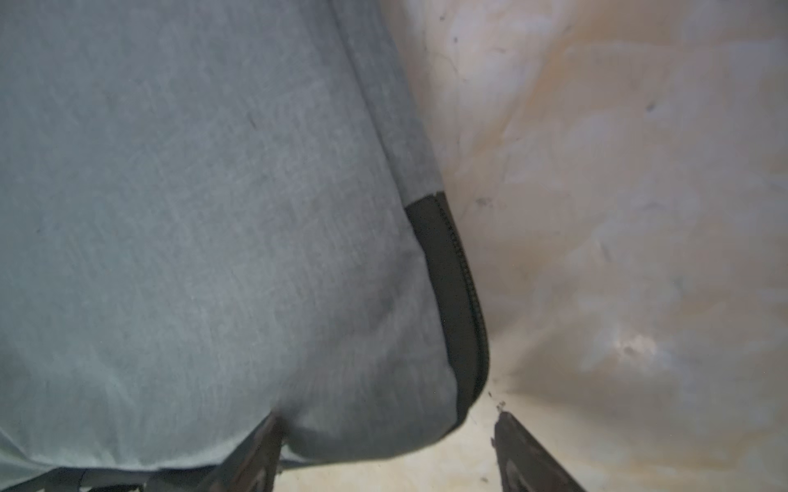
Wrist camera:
How much must you move, and which ways, to put your fingers on the black zipper strip at 461,297 in mm?
25 mm to the right, 31 mm up and 20 mm forward to reach the black zipper strip at 461,297.

